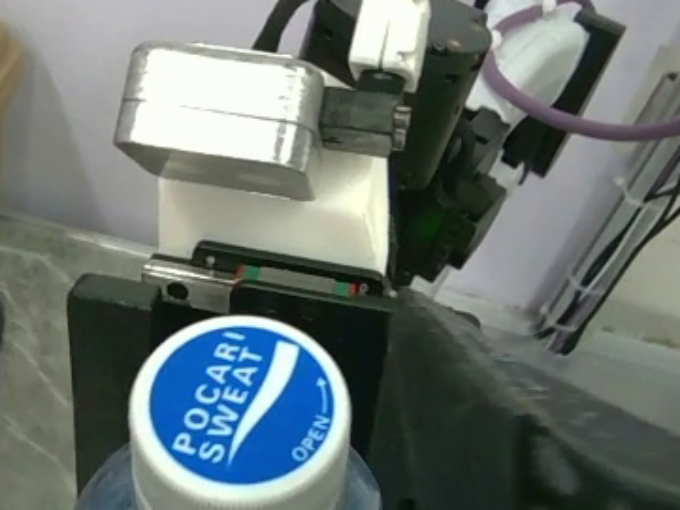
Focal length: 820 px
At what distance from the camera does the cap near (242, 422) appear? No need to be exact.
approx. 11 centimetres
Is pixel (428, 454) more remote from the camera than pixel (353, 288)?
nope
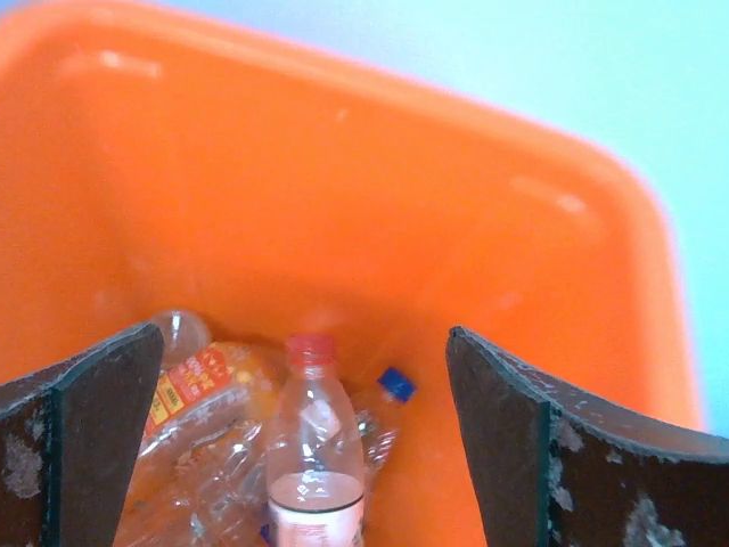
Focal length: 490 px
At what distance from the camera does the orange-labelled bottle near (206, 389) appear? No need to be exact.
approx. 33 centimetres
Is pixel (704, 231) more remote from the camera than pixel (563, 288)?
yep
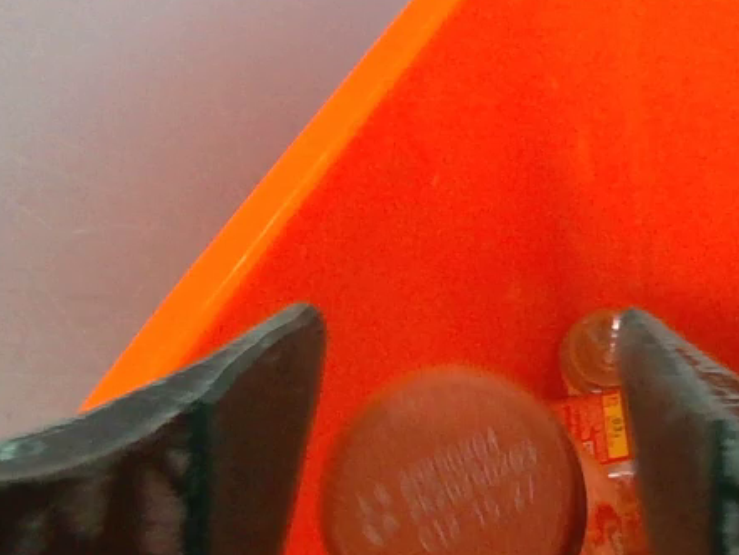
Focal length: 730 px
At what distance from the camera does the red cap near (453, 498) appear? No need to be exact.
approx. 13 centimetres
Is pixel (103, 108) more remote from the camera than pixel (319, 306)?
yep
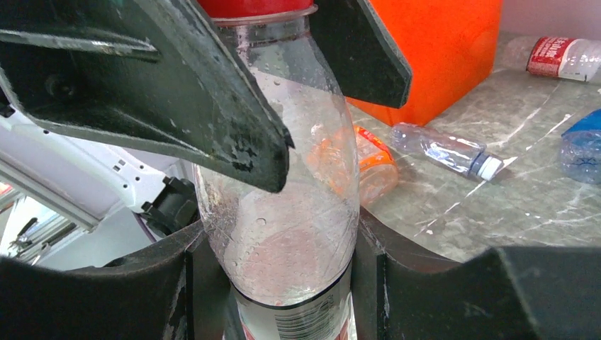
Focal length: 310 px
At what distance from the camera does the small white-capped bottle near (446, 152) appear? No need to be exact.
approx. 45 centimetres
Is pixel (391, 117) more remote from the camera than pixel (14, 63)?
yep
